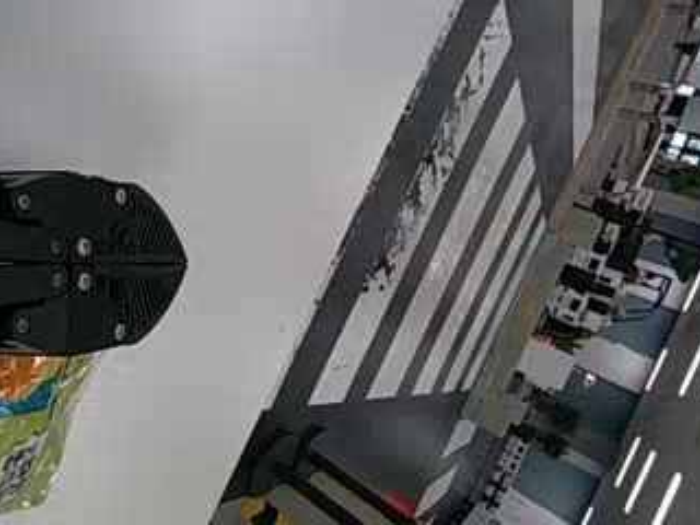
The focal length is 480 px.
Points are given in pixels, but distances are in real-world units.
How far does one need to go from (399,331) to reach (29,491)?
2817mm

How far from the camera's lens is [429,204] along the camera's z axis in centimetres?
262.6

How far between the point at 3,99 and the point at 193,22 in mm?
109

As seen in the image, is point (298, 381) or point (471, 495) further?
point (471, 495)

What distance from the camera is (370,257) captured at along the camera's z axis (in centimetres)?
227.5

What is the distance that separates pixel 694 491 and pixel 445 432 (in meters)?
3.217

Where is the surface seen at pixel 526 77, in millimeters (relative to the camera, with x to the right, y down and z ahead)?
(1152, -1220, 3172)

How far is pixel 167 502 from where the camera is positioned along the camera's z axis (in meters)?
0.404

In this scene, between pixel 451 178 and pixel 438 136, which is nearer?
pixel 438 136

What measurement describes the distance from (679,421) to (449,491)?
13.133 feet

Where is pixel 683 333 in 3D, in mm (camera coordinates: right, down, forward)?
(7394, 1584, 10877)

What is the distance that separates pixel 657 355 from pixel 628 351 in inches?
24.61

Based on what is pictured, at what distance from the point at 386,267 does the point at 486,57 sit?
1.231m

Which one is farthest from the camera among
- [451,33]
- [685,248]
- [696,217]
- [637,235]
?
[696,217]

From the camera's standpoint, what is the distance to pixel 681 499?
632.3cm

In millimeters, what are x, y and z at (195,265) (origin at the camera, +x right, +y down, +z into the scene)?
(-109, 2, 330)

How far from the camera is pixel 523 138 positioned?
3.687m

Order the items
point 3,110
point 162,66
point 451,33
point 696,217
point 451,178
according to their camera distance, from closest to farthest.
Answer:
point 3,110 < point 162,66 < point 451,33 < point 451,178 < point 696,217

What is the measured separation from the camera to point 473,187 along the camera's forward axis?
3.120 metres

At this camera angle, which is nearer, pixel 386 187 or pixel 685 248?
pixel 386 187

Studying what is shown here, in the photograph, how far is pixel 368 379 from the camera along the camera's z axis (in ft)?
9.473

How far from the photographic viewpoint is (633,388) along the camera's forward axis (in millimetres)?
12510

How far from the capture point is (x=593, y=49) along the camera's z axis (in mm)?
4455
